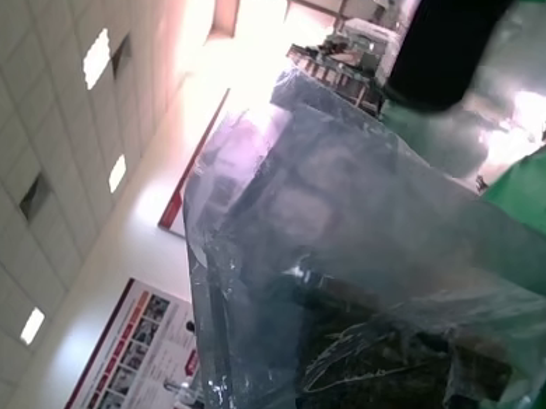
**What depth does the camera see the spot at column 483, row 132 at? Use feet. No need to be exact.**
13 ft

**What depth does the camera see the spot at column 18, row 45 at? Use feet. No need to be exact.**
15 ft

**What depth does the camera see the spot at column 188, row 336 at? Use feet. No need to be exact.**
26 ft

**What depth does the camera see the spot at column 109, row 401 at? Use feet. No need to be exact.**
24 ft

**What depth does the camera see the spot at column 13, row 27 at? Use feet. No need to be exact.**
15 ft

**What depth does the camera see the spot at column 27, row 387 at? Use feet. No need to be exact.**
24 ft

